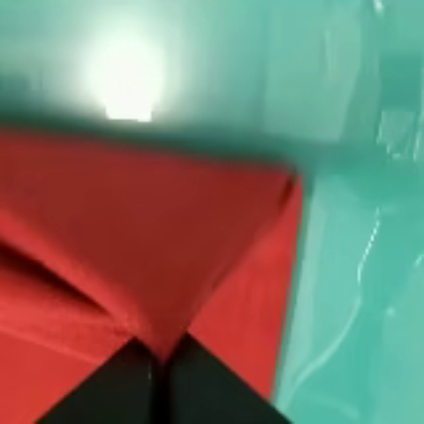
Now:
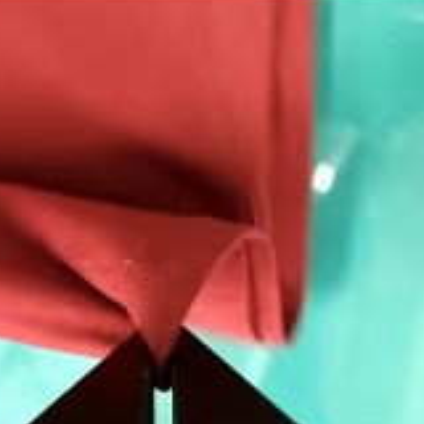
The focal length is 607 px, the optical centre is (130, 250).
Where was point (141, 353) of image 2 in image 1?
on the gripper
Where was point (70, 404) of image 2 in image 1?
on the gripper
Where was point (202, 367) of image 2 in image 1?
on the gripper
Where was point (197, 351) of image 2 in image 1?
on the gripper
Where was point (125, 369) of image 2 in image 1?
on the gripper
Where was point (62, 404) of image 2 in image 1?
on the gripper
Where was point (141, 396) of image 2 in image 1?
on the gripper
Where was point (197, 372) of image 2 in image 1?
on the gripper
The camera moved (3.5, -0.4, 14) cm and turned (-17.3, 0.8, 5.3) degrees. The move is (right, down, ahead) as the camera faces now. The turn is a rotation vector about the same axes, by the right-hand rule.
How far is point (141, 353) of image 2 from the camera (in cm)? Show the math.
In image 1: it moves with the camera, so can't triangulate
Depth ≈ 14.3 cm
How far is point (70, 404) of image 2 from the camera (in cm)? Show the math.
In image 1: it moves with the camera, so can't triangulate
Depth ≈ 11.5 cm
